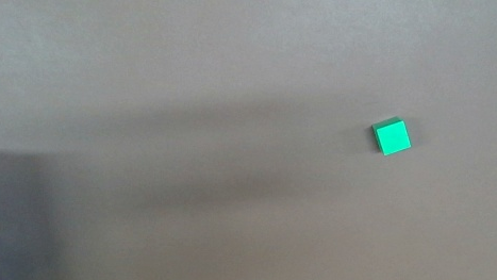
- Tell me the width of the green cube at [392, 131] in the real world. In millimetres, please. Answer in JSON.
- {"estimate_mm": 40}
- Please tell me the depth of the green cube at [392, 131] as seen from the camera. In millimetres, please. Answer in JSON.
- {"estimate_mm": 514}
